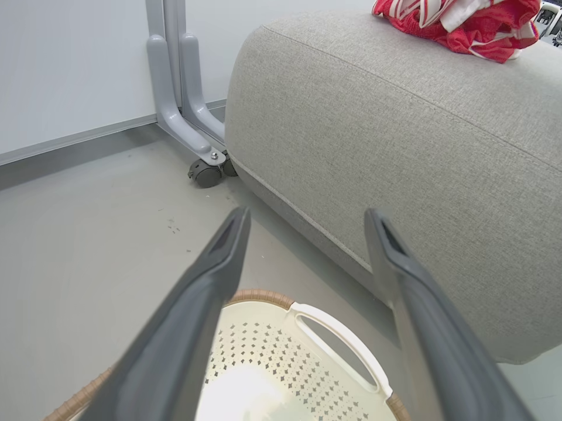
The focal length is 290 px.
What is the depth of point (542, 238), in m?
0.247
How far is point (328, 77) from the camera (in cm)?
33.7
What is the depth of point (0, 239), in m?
0.421
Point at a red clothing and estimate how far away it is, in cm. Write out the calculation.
Location: (463, 23)
Opposite edges: (402, 31), (537, 31)
Size in the image = 537 - 402 = 135 px
True size ≈ 15.4 cm
Depth = focal length · true size / size in the image = 290 · 15.4 / 135 = 33.1 cm
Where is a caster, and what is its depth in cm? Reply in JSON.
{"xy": [205, 172], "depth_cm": 57.5}
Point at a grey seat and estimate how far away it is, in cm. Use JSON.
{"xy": [450, 147], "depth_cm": 27.5}
